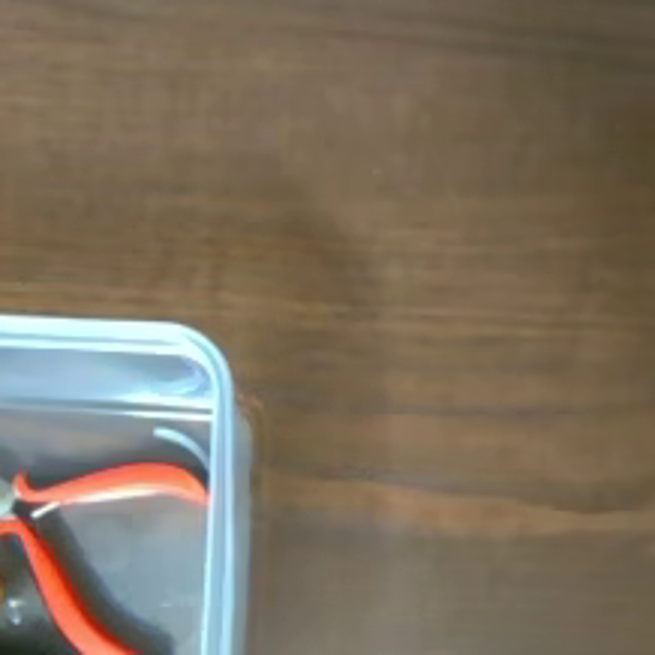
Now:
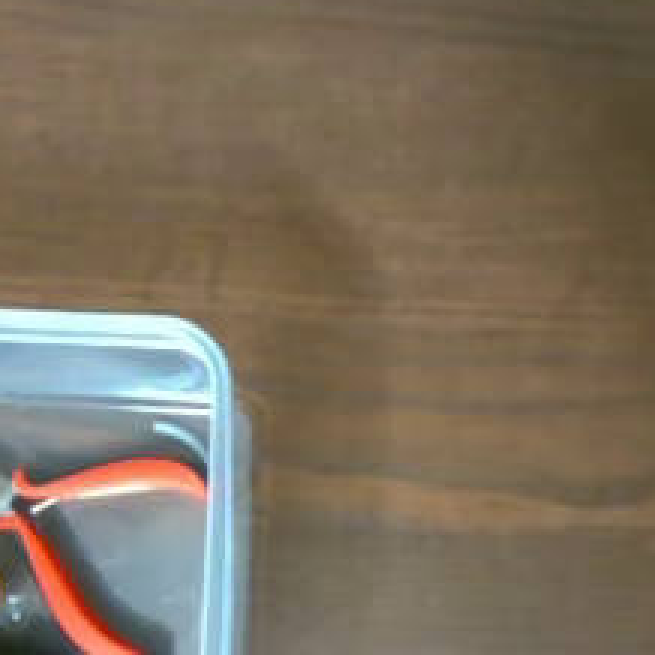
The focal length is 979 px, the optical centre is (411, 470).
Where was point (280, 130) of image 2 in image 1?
[281, 138]
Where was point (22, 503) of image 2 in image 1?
[23, 507]
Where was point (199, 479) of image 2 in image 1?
[200, 484]
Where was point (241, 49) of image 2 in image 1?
[243, 58]
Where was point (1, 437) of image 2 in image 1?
[3, 442]
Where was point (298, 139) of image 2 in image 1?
[299, 147]
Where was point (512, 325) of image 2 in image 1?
[510, 333]
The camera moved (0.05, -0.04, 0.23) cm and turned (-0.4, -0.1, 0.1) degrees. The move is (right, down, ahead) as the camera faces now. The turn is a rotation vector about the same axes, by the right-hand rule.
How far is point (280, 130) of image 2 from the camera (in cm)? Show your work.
In image 1: (281, 138)
Lens distortion: small
Corrected for the turn = (281, 138) rotated by (0.4, 0.1, -0.1) degrees = (282, 131)
Shift in x = 282 - 280 = 2 px, too small to triangulate
Depth ≈ 38.1 cm
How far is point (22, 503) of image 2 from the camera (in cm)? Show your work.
In image 1: (23, 507)
Lens distortion: small
Corrected for the turn = (23, 507) rotated by (0.4, 0.1, -0.1) degrees = (25, 501)
Shift in x = 25 - 22 = 3 px, too small to triangulate
Depth ≈ 36.6 cm
